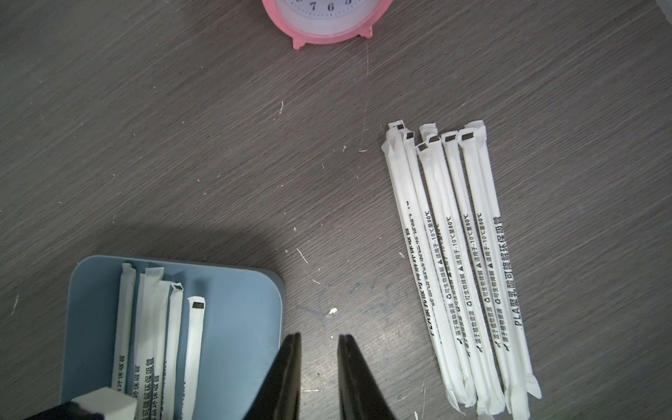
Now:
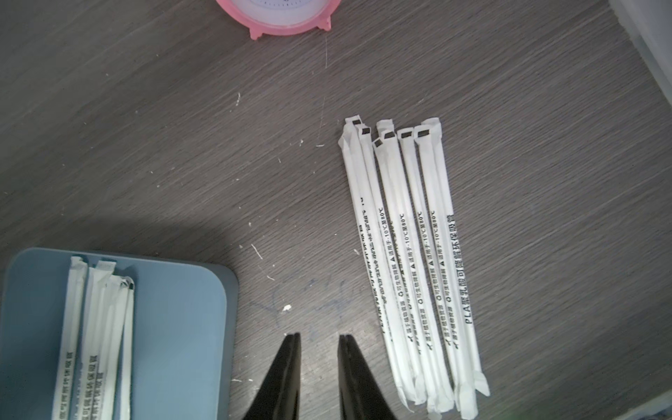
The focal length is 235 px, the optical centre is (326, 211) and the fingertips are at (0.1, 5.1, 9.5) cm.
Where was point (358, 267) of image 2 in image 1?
[403, 270]
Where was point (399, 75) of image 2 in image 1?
[441, 79]
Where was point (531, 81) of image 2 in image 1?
[576, 81]
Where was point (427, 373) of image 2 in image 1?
[477, 376]
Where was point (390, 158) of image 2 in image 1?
[435, 161]
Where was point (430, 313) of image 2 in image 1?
[479, 315]
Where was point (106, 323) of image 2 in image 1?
[158, 327]
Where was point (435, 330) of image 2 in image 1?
[485, 332]
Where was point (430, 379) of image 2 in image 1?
[480, 382]
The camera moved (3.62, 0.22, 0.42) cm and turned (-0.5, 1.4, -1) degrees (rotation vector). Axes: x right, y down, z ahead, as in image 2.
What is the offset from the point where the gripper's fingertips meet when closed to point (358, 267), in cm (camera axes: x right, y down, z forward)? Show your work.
Same point in image 1: (403, 270)
Lens distortion: small
With the camera's turn undone = (403, 270) rotated by (0.5, -1.4, 1) degrees = (396, 269)
Shift in x = 396 - 358 = 38 px
Pixels from centre = 396 - 326 = 70 px
Depth = (focal length · move right - pixels from centre · move ahead) / shift = (235 · 3.62 - 70 · 0.42) / 38 = (850.7 - 29.4) / 38 = 821.3 / 38 = 21.6 cm
Right of the camera ≈ 2.9 cm
Down from the camera ≈ 4.8 cm
Offset = (right, down, depth) - fingertips = (2.9, 4.8, 21.6) - (0.1, 5.1, 9.5) = (2.8, -0.3, 12.1) cm
Would closing now pinch that exact spot? no
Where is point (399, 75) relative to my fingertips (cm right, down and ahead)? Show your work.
Same point in image 1: (441, 79)
Lens distortion: small
With the camera's turn undone = (441, 79) rotated by (0.5, -1.4, 1) degrees = (437, 80)
Shift in x = 437 - 399 = 38 px
Pixels from centre = 437 - 326 = 111 px
Depth = (focal length · move right - pixels from centre · move ahead) / shift = (235 · 3.62 - 111 · 0.42) / 38 = (850.7 - 46.62) / 38 = 804.08 / 38 = 21.2 cm
Right of the camera ≈ 6.6 cm
Down from the camera ≈ -11.4 cm
Offset = (right, down, depth) - fingertips = (6.6, -11.4, 21.2) - (0.1, 5.1, 9.5) = (6.5, -16.5, 11.7) cm
Would closing now pinch that exact spot? no
